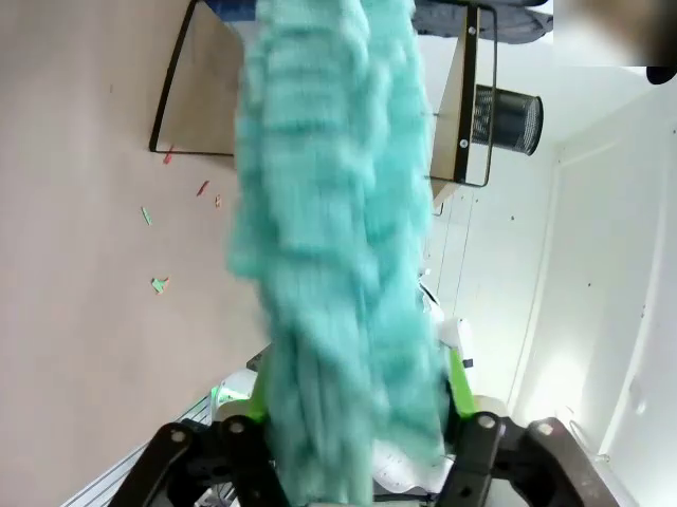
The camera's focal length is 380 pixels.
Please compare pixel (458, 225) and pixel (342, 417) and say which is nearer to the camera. Pixel (342, 417)
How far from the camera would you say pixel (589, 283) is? 2.5 m
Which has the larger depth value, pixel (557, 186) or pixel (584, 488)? Pixel (557, 186)
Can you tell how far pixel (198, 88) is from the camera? 0.5 m
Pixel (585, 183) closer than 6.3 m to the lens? Yes
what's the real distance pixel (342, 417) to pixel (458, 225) 3.6 m
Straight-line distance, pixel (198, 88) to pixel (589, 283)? 2.9 m
